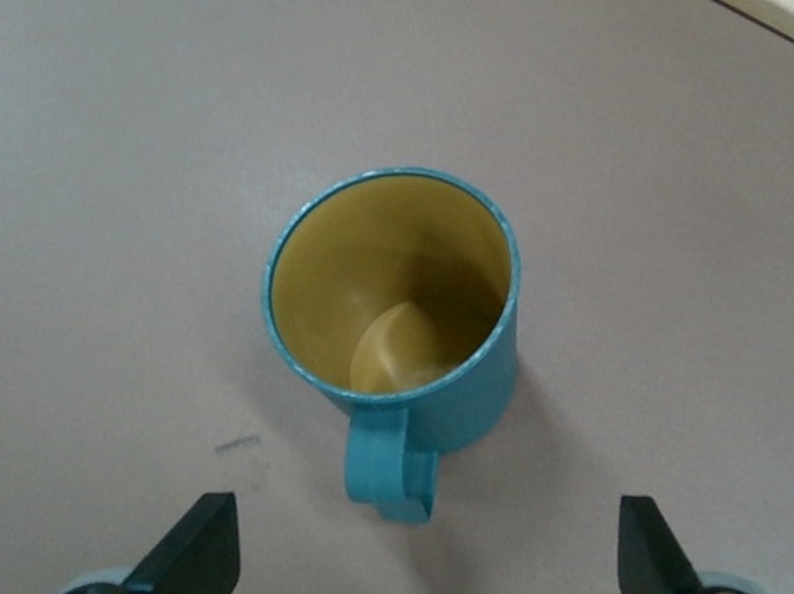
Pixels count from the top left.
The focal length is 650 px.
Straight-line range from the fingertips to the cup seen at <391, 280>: 13.3 centimeters.
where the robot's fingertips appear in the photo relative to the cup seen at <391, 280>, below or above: Below.
